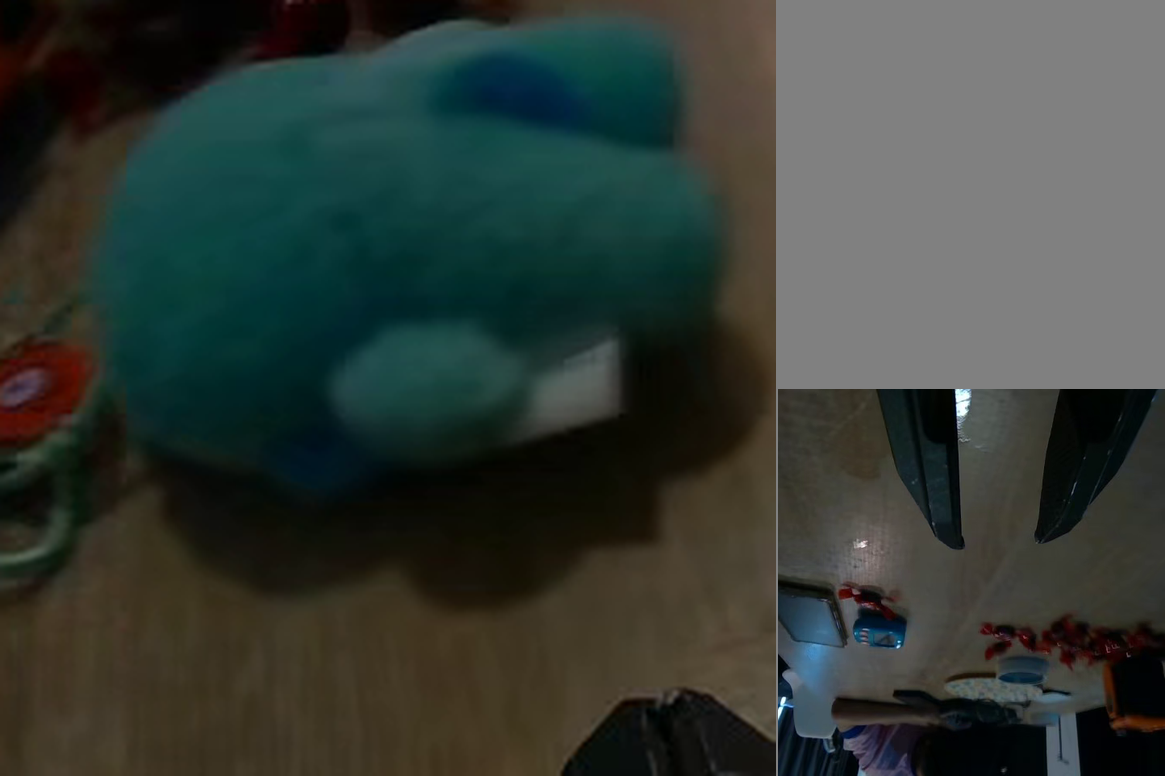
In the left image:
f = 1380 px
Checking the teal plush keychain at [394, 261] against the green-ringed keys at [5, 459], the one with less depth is the teal plush keychain.
